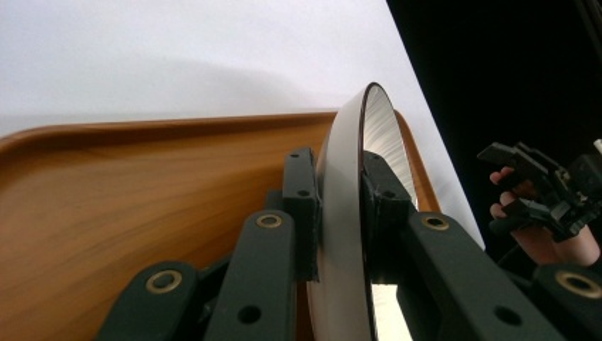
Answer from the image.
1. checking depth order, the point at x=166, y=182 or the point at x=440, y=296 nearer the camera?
The point at x=440, y=296
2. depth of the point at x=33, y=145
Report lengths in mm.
About 87 millimeters
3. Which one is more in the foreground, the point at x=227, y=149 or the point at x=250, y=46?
The point at x=227, y=149
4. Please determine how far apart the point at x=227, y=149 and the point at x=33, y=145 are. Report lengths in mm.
About 77 millimeters
